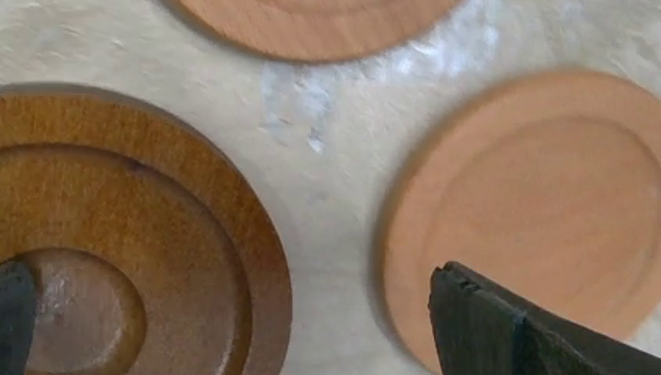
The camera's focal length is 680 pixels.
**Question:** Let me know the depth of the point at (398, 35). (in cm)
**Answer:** 15.2 centimetres

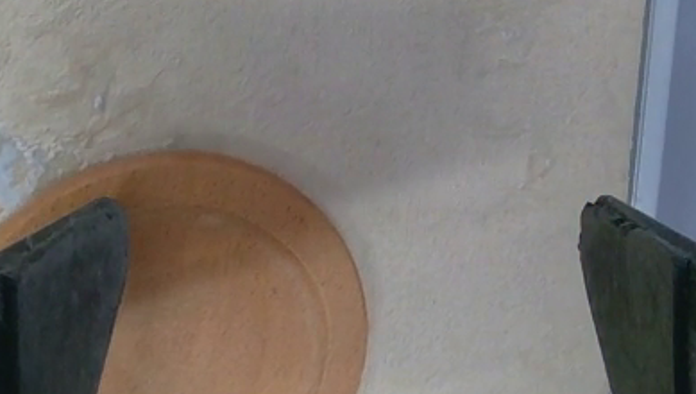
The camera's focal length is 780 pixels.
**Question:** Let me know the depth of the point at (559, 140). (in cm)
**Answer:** 19.8 centimetres

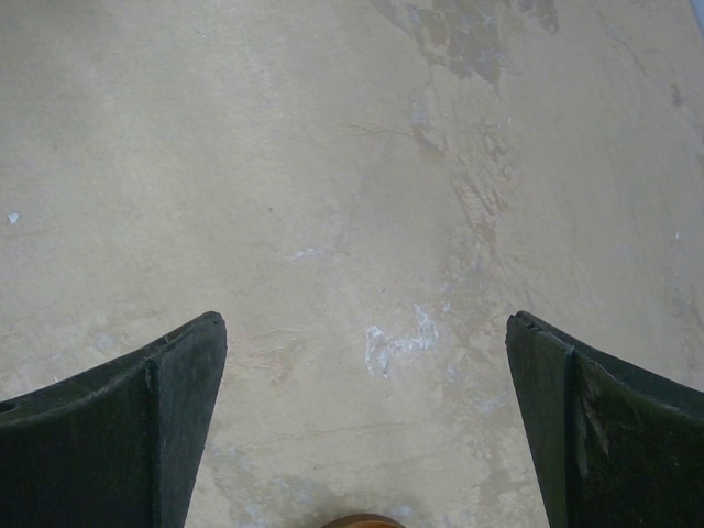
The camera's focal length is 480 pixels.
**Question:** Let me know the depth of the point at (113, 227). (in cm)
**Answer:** 27.9 centimetres

